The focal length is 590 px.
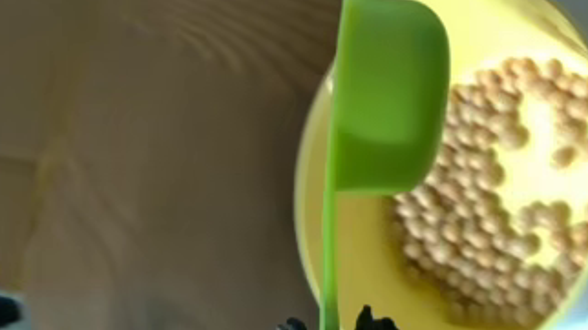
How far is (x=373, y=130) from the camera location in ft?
0.385

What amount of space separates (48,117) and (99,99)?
186 millimetres

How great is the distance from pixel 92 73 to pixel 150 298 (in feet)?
1.341

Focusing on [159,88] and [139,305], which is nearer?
[139,305]

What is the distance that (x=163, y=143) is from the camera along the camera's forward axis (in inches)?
22.09

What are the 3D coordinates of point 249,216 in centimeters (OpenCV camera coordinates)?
(-3.0, 3.5, 41.2)

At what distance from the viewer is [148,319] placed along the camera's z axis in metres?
0.516

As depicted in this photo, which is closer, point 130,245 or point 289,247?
point 289,247

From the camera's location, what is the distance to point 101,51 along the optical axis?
803mm

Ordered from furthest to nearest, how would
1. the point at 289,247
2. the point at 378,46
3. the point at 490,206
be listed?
the point at 289,247 > the point at 490,206 > the point at 378,46

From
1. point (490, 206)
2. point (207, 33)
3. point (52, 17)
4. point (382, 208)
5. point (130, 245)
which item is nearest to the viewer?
point (490, 206)

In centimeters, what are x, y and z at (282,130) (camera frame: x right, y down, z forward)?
(-0.7, -2.3, 39.6)

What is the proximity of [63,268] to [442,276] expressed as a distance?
0.657 m

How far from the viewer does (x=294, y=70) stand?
0.397m

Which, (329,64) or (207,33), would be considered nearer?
(329,64)

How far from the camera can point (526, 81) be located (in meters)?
0.193

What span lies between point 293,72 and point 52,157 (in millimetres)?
632

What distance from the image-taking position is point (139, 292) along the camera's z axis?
0.542 metres

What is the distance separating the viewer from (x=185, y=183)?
1.662ft

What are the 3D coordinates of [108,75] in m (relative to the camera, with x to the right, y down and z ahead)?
(-0.230, -0.112, 0.749)

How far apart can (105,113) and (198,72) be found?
0.829ft

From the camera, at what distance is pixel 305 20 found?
39.8 cm
